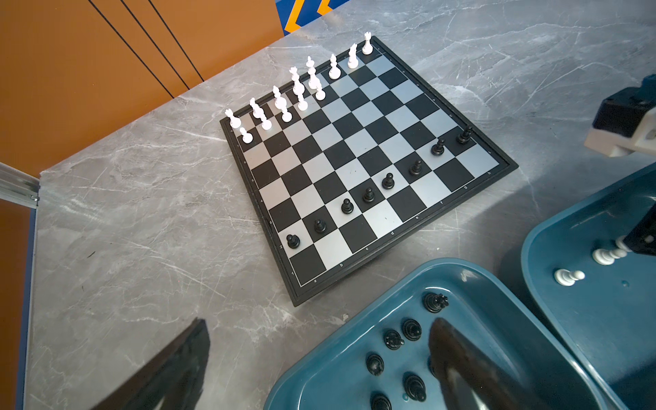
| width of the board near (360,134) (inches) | 12.4 |
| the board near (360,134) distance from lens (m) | 0.341 |
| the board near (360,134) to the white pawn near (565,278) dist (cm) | 28.0 |
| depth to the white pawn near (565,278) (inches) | 9.6 |
